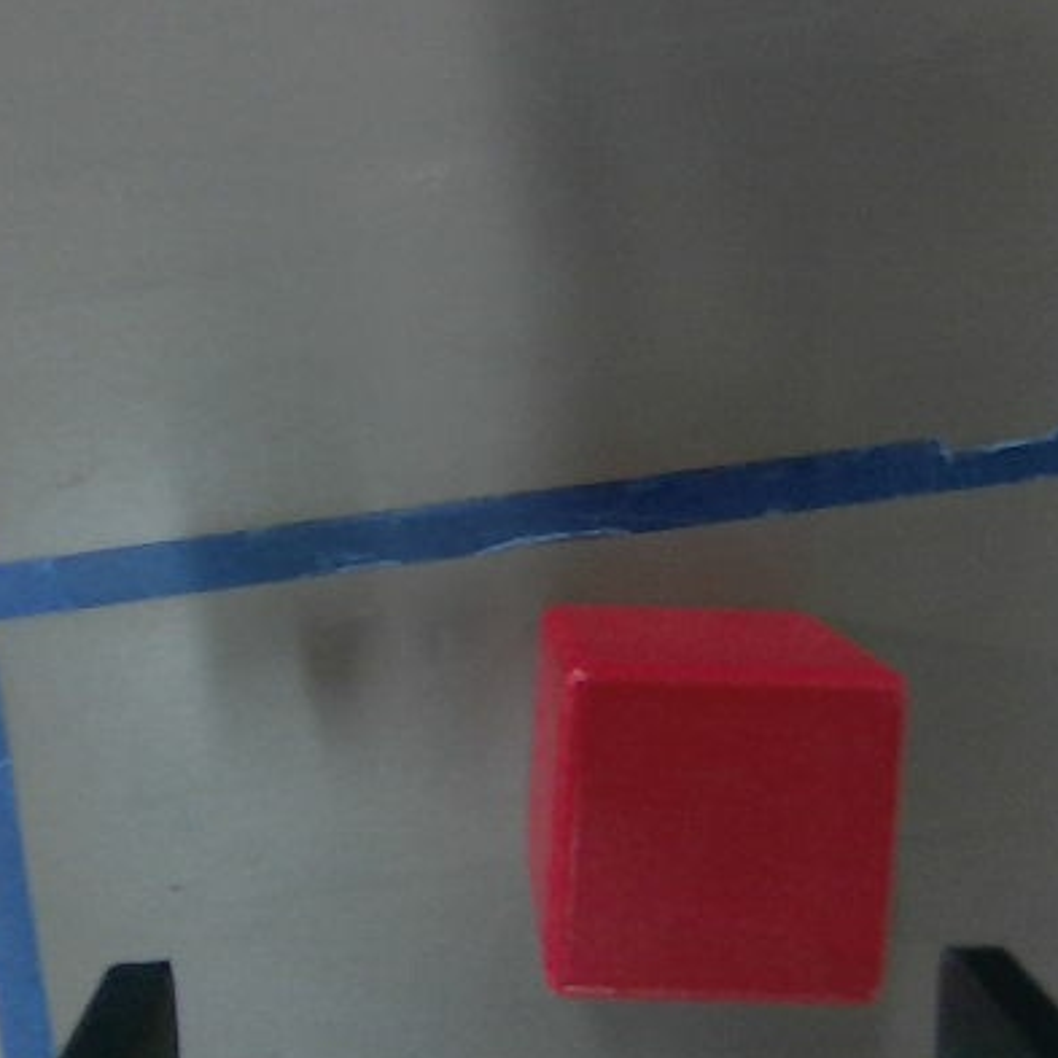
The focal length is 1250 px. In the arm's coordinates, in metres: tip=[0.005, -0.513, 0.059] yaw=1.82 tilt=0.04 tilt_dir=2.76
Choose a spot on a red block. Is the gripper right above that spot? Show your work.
Red block: pixel (717, 747)
Spot straight below the gripper: (537, 929)
Gap right in the image ≈ 0.025 m
Gap up in the image ≈ 0.027 m
Image right, in the arm's axes = (cos(yaw), sin(yaw)) = (cos(1.82), sin(1.82)) = (-0.247, 0.969)
Image up, in the arm's axes = (-sin(yaw), cos(yaw)) = (-0.969, -0.247)
Move = gap right × image right + gap up × image up = 0.025 × (-0.247, 0.969) + 0.027 × (-0.969, -0.247) = (-0.032, 0.018) m
Target = tip + move = (0.005, -0.513) + (-0.032, 0.018) = (-0.027, -0.495) m
Length of the move = √((-0.032)² + 0.018²) = 0.037 m
Lined up (within 0.02 m)? 0.037 ≥ 0.02, so no
